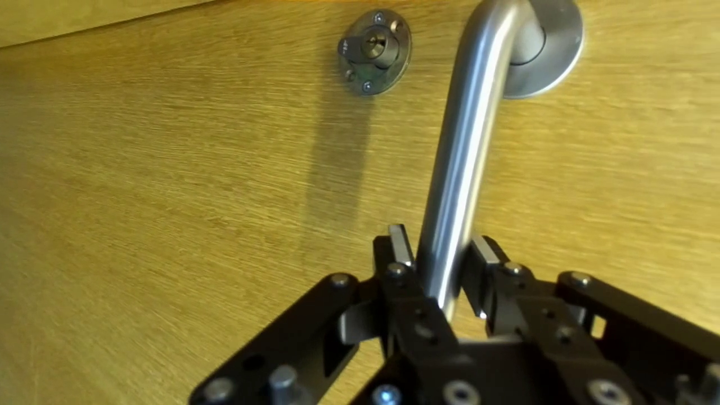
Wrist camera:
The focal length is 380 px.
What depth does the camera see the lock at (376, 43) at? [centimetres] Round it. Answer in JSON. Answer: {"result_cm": 21}
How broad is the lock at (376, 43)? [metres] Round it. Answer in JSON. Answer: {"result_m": 0.05}
